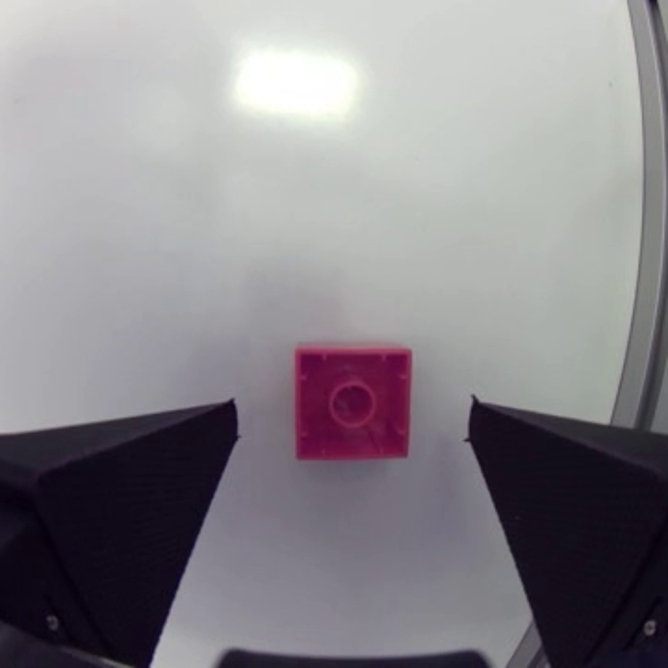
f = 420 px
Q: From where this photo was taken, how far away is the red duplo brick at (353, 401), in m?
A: 0.116 m
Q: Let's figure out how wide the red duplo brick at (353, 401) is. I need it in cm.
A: 3.2 cm
